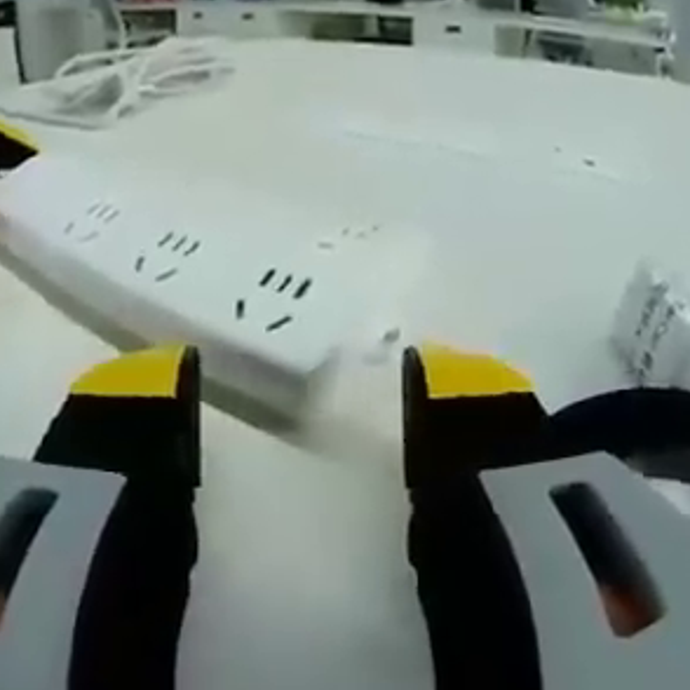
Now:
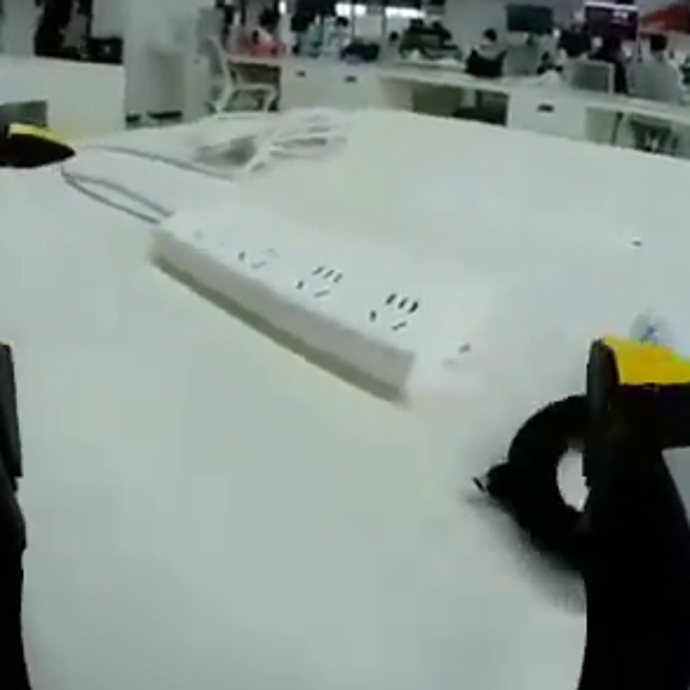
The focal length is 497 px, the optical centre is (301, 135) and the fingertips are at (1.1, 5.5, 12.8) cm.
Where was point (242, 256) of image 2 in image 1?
[70, 228]
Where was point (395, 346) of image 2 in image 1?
[276, 354]
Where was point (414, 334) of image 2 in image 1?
[304, 333]
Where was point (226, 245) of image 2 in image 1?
[57, 215]
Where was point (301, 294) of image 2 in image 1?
[140, 278]
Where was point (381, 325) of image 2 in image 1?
[253, 322]
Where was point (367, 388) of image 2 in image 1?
[243, 416]
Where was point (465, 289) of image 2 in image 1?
[383, 247]
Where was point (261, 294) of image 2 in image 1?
[84, 278]
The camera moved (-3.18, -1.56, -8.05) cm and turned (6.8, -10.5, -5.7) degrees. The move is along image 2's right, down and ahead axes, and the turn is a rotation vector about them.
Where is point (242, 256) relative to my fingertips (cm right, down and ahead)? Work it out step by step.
In image 1: (70, 228)
Lens distortion: too large to triangulate
Depth ≈ 27.8 cm
Right of the camera ≈ -3.4 cm
Down from the camera ≈ 7.0 cm
From the fingertips = (right, down, depth) - fingertips = (-3.4, 7.0, 27.8) - (1.1, 5.5, 12.8) = (-4.5, 1.5, 15.0) cm
Is that point where the fingertips would close? no
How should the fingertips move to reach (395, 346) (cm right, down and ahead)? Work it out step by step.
In image 1: (276, 354)
Lens distortion: large, but it has little effect on this depth
Without the rotation = (276, 354) rotated by (-6.8, 10.5, 5.7) degrees = (342, 430)
Parallax in y = 430 - 346 = 84 px
Pixels from centre = 430 - 135 = 295 px
Depth = (focal length × move down - pixels from centre × move ahead) / parallax = (497 × (-1.56) - 295 × (-8.05)) / 84 = (-775.32 - (-2374.75)) / 84 = 1599.43 / 84 = 19.0 cm
Right of the camera ≈ 3.9 cm
Down from the camera ≈ 8.7 cm
From the fingertips = (right, down, depth) - fingertips = (3.9, 8.7, 19.0) - (1.1, 5.5, 12.8) = (2.8, 3.2, 6.2) cm
Is that point where the fingertips would close? no
